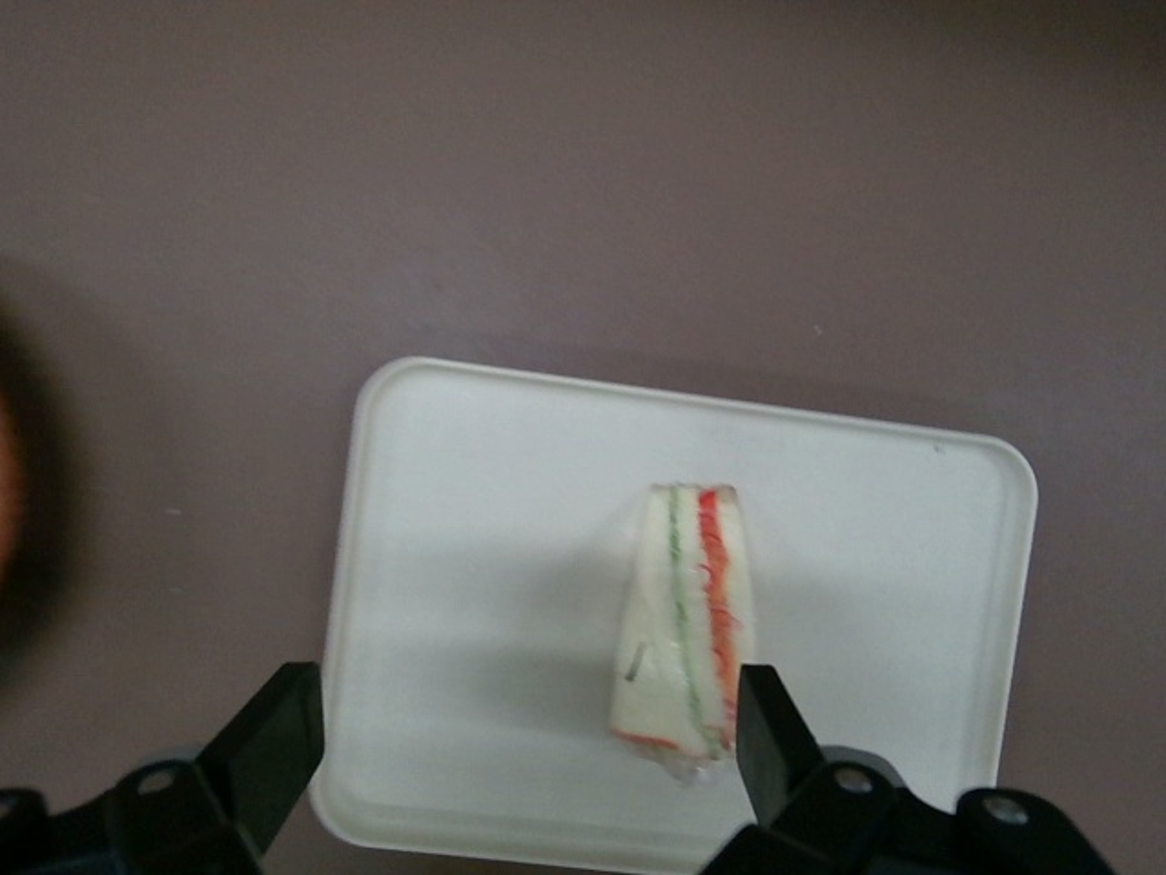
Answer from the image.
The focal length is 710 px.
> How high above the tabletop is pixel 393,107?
0.0 inches
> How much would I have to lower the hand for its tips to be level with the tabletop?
8.8 inches
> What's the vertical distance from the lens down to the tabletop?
15.2 inches
